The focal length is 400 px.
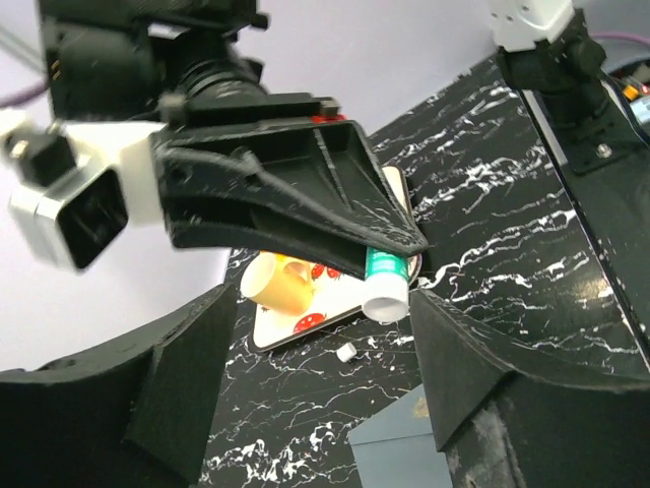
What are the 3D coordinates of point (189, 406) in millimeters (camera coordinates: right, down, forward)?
(-35, 40, 100)

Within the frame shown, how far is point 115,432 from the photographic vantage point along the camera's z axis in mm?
65

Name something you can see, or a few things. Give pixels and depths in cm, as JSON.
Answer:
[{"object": "yellow cup", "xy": [279, 286], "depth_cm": 62.1}, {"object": "small white cap", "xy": [345, 352], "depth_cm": 55.6}]

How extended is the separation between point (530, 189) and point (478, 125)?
0.570ft

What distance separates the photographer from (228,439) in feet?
2.12

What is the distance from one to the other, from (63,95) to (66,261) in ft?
0.31

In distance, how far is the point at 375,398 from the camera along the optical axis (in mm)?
502

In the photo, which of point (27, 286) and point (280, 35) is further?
point (280, 35)

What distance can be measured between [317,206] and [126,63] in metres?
0.14

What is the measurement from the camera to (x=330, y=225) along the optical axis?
0.585 feet

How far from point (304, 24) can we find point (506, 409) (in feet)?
2.60

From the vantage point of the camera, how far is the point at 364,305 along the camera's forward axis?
0.543ft

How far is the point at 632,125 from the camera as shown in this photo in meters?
0.45

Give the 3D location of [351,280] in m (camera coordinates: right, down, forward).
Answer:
(0.041, 0.052, 0.636)

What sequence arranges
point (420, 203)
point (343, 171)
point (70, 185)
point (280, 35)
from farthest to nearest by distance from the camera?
point (280, 35) > point (420, 203) > point (343, 171) > point (70, 185)

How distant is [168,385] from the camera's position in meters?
0.09

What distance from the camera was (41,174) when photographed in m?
0.16

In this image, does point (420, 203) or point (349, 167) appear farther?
point (420, 203)
